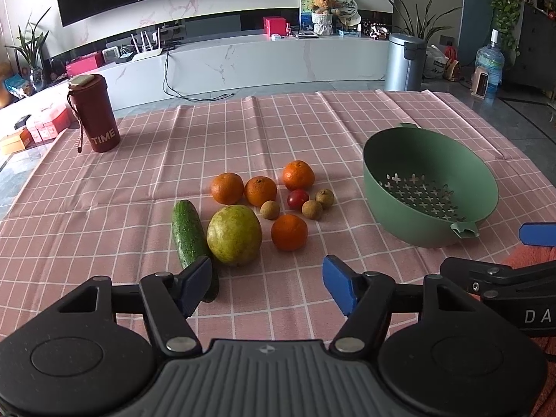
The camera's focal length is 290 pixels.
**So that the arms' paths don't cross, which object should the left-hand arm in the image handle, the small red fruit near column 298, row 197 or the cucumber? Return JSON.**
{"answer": "the cucumber"}

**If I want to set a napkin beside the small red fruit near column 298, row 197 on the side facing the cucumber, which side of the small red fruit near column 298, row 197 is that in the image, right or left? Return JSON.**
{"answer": "left"}

